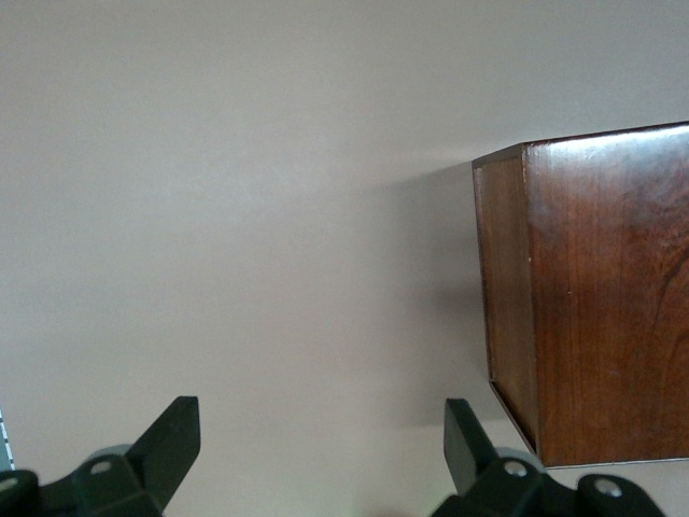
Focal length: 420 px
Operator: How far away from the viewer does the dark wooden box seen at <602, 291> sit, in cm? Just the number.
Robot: 41.2
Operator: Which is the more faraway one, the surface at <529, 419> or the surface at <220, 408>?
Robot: surface at <220, 408>
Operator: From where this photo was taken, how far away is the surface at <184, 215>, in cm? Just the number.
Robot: 64.6
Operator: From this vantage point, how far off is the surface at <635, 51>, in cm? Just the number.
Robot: 56.8
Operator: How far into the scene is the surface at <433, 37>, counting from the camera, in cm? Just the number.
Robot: 58.2
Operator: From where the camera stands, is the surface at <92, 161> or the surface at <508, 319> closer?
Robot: surface at <508, 319>
